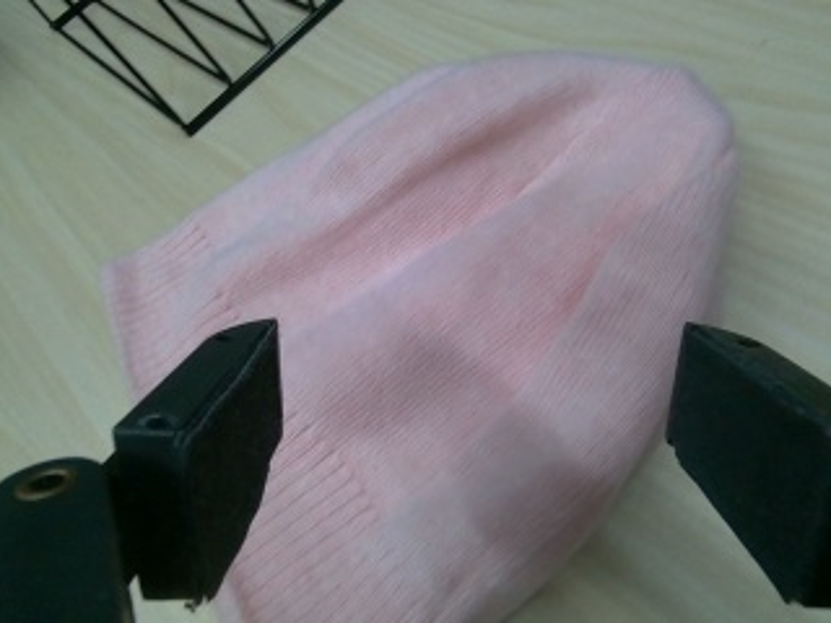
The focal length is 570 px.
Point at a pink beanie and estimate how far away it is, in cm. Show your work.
Location: (471, 247)
Edge pixels: (371, 101), (552, 571)
Apparent span = sqrt((552 - 371)**2 + (571 - 101)**2) = 504 px
True span ~ 15.9 cm
Distance from the camera = focal length * true span / apparent span = 570 * 15.9 / 504 = 18.0 cm
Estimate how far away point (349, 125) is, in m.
0.20
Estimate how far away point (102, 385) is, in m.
0.23
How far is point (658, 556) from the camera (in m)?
0.15
